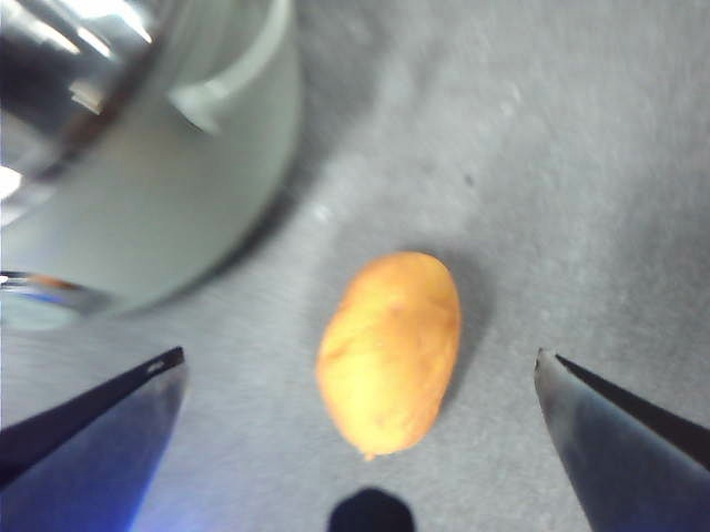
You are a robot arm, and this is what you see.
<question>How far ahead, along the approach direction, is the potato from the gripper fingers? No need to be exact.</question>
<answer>7 cm.</answer>
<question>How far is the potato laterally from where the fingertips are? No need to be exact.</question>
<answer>1 cm to the right.</answer>
